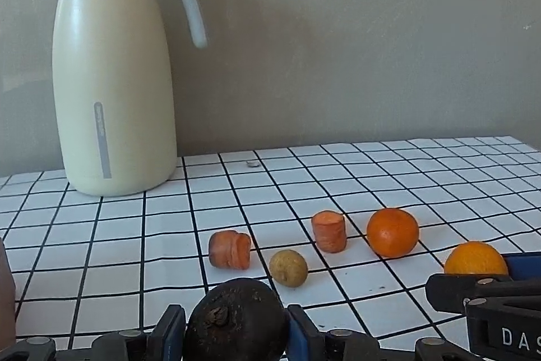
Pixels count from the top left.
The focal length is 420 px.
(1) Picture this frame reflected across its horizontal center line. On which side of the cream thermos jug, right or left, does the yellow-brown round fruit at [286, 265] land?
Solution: right
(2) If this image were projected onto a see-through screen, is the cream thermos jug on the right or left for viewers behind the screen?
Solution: right
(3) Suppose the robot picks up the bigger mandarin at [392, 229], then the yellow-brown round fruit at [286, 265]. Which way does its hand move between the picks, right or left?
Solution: left
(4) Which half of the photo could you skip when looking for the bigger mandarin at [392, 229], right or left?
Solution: left
